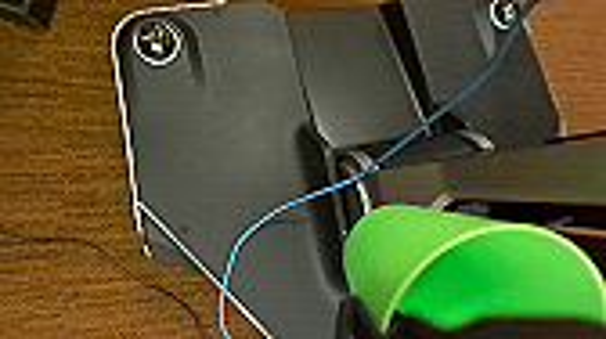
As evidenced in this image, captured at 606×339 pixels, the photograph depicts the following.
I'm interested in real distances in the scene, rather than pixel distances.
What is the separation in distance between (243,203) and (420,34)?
1.227ft

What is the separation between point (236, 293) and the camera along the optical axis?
14.36 inches

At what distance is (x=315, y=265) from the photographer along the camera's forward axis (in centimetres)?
38.5

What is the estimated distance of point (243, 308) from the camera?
1.191ft

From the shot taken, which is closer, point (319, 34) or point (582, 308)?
point (582, 308)

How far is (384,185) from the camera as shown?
0.32 meters

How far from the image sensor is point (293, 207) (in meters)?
0.40

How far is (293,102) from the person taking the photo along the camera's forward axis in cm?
43.1

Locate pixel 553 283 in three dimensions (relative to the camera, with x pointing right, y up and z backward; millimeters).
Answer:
(101, -46, -131)

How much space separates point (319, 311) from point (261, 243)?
0.10m

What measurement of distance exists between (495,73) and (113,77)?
1.835ft

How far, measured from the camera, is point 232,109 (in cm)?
41.5

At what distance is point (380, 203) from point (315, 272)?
0.380ft

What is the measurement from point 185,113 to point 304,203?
184 millimetres

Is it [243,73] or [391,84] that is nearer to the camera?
[243,73]

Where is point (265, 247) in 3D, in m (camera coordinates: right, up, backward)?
(-0.044, -0.090, -0.381)

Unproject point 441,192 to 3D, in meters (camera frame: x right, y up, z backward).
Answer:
(0.114, -0.019, -0.270)

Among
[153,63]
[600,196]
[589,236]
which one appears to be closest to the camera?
[600,196]

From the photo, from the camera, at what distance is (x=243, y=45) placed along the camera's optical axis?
436 mm

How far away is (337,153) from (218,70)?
188 mm

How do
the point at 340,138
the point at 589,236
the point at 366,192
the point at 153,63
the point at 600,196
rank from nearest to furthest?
the point at 600,196, the point at 589,236, the point at 366,192, the point at 153,63, the point at 340,138

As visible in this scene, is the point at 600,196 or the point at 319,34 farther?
the point at 319,34

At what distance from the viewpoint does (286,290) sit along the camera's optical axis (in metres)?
0.37
